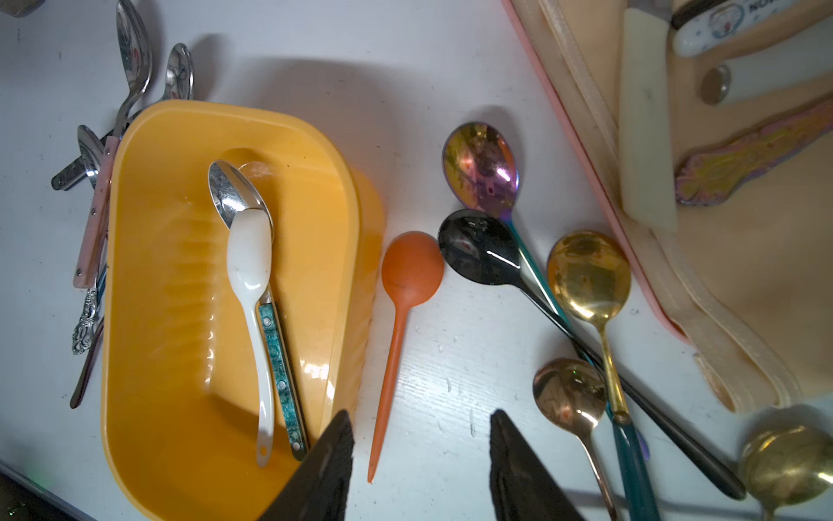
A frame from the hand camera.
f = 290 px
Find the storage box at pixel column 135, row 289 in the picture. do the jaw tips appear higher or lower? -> lower
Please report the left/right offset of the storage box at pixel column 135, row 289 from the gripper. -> left: 0.186 metres
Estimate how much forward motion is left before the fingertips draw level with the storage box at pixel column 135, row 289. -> around 0.100 metres
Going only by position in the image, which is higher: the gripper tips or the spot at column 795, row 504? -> the gripper tips
